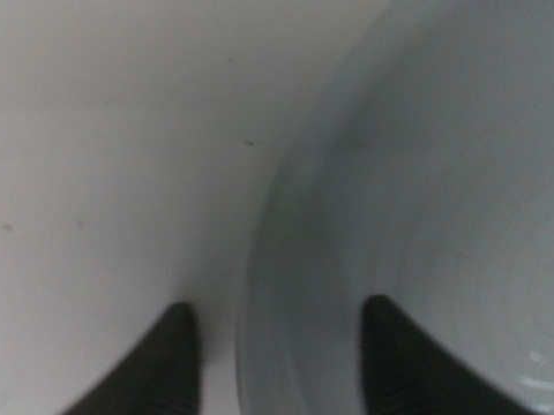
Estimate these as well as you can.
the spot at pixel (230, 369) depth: 12.4 centimeters.
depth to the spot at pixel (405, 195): 12.7 centimeters.
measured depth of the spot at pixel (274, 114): 11.8 centimeters.
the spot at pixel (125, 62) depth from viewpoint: 11.0 centimeters.
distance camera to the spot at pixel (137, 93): 11.2 centimeters.
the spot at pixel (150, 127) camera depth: 11.3 centimeters.
